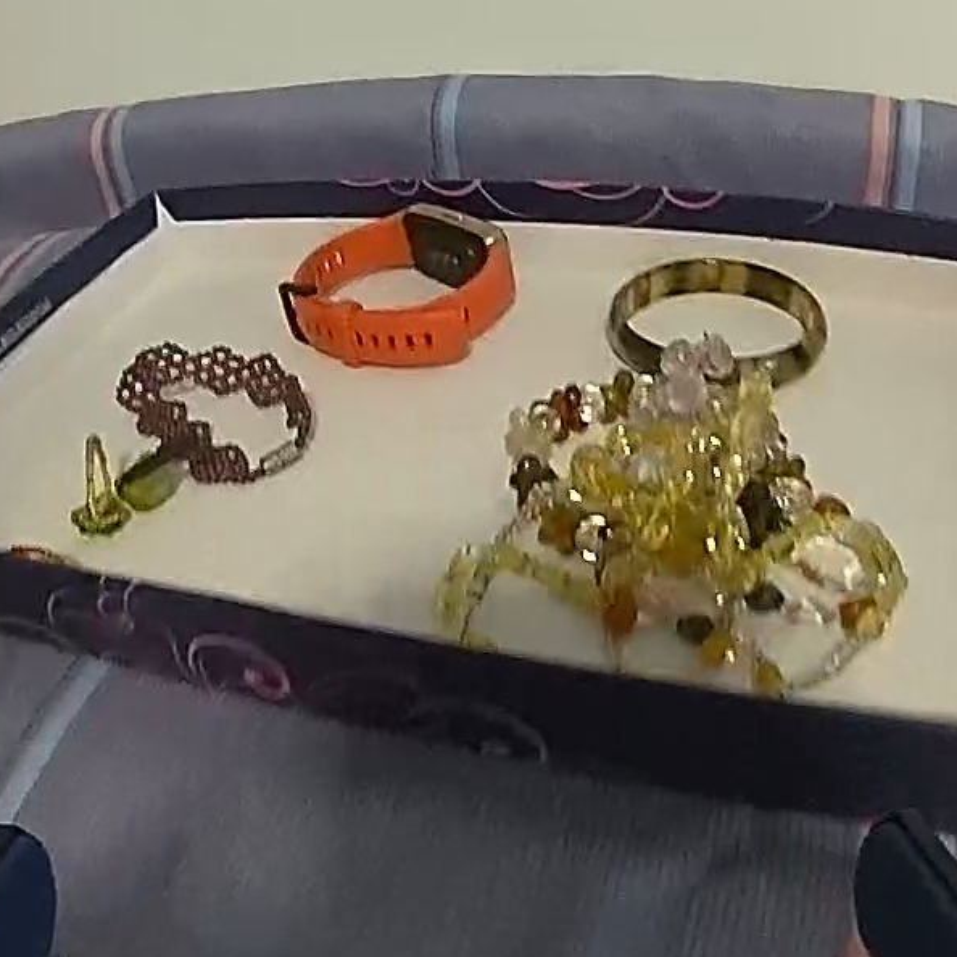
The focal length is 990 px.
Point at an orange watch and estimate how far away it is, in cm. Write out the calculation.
Pixel: (440, 245)
Endpoints: (293, 335), (509, 255)
Size in the image = √((509 − 293)² + (335 − 255)²) = 230 px
True size ≈ 6.7 cm
Depth = focal length × true size / size in the image = 990 × 6.7 / 230 = 28.8 cm
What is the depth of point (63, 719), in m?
0.197
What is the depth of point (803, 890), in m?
0.148
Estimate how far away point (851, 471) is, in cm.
22.1
